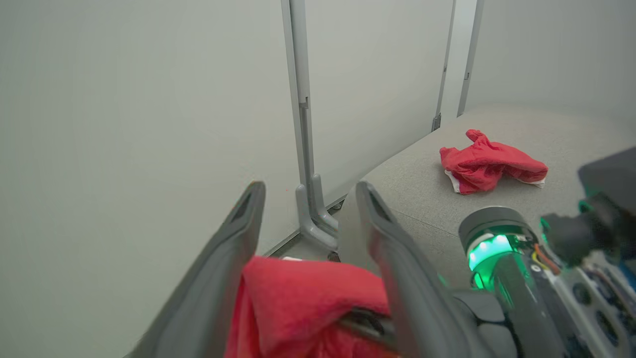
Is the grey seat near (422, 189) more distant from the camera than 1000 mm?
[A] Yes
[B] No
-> [B]
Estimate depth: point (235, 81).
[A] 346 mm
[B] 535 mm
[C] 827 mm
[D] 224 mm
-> [B]
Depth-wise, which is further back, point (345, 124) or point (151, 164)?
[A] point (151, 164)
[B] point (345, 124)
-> [B]
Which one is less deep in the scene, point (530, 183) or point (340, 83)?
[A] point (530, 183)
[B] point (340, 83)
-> [A]
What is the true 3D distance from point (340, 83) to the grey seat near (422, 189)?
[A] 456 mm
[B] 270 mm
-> [A]
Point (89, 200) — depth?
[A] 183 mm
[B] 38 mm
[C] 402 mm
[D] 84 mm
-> [C]
